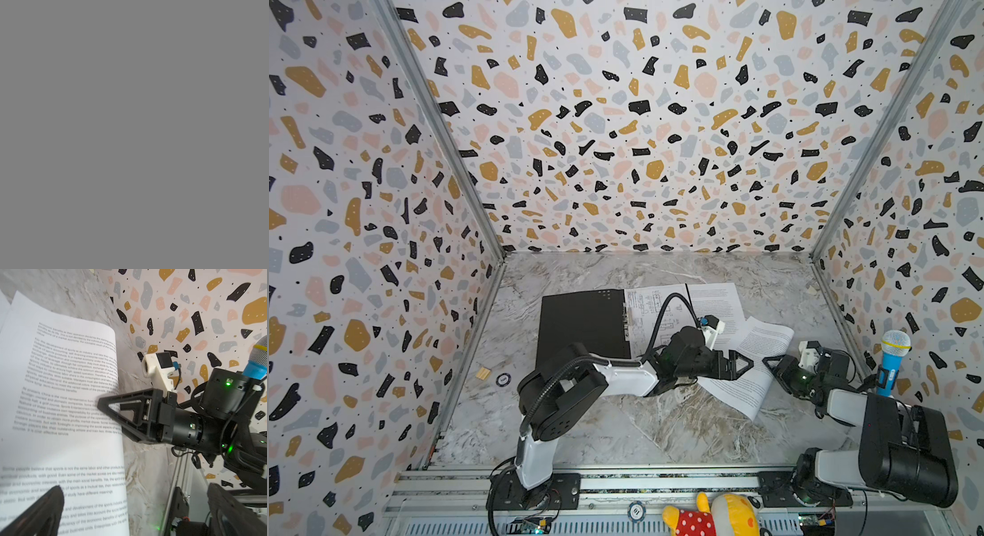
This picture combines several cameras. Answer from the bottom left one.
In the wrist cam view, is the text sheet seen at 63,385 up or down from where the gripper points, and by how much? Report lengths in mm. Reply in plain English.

I'd say 26 mm up.

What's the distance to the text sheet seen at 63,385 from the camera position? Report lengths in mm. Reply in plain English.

The text sheet seen at 63,385 sits about 196 mm away.

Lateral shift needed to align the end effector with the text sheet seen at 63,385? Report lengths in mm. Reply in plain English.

Something like 93 mm left.

